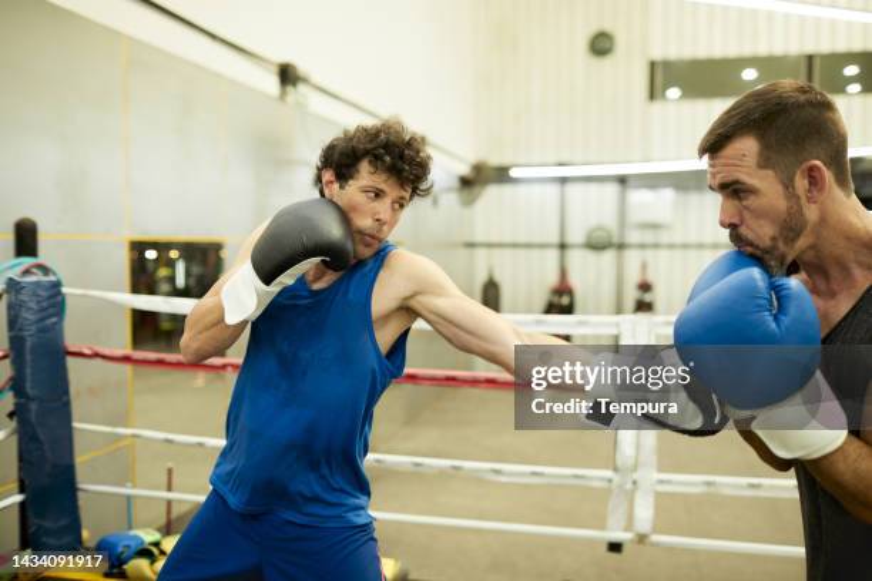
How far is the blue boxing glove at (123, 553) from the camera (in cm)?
202.9
